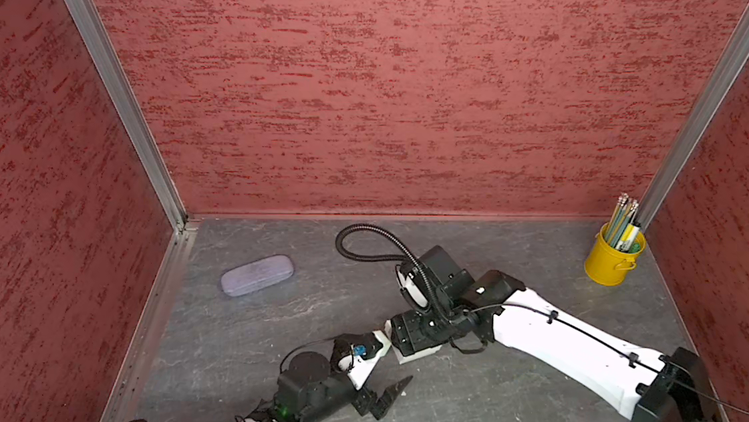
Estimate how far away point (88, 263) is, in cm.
90.3
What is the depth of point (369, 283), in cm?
111.2
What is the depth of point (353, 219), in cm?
127.1
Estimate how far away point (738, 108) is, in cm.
93.8
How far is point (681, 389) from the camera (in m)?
0.512
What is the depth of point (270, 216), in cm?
124.3
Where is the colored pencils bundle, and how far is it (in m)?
(623, 234), 1.054 m
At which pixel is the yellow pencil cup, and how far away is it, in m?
(603, 264), 1.055 m
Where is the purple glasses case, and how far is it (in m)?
(253, 275), 1.078 m
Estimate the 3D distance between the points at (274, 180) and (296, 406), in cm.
67.1
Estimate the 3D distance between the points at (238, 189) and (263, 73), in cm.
33.6
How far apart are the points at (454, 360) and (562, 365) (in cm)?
45.6
